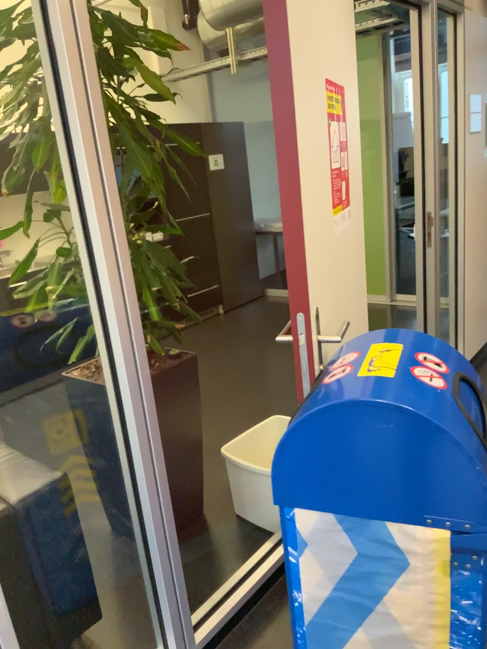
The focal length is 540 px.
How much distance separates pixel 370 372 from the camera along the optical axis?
3.32 ft

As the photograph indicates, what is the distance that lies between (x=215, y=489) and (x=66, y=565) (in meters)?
0.67

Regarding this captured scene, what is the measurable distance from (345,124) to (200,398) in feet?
3.63

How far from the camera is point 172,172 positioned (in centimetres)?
185

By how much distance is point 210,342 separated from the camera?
6.68ft

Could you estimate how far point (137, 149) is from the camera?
1.88m

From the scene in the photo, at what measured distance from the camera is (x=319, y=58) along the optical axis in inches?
59.1

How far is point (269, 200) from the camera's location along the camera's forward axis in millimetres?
2043

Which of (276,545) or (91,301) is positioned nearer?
(91,301)

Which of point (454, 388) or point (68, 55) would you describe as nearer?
point (454, 388)

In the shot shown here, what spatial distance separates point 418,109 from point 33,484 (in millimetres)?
2406

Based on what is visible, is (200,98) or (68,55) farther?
(200,98)

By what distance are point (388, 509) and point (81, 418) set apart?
1245 millimetres

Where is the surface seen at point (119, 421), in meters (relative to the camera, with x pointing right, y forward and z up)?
(-0.33, 1.44, -0.27)

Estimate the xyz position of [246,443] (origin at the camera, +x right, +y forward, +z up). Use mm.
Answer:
(16, 2387, -556)

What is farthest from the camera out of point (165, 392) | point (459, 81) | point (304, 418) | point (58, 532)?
point (459, 81)

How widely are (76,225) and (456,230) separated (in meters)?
2.50

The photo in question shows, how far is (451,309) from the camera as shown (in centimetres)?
336

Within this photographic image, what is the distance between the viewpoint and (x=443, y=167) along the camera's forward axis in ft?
10.3

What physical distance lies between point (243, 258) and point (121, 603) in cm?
134

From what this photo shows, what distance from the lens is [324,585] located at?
104 cm

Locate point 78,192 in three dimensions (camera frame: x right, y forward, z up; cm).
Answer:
(-39, 130, 30)

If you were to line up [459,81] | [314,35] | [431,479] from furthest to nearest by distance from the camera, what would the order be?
[459,81] > [314,35] > [431,479]
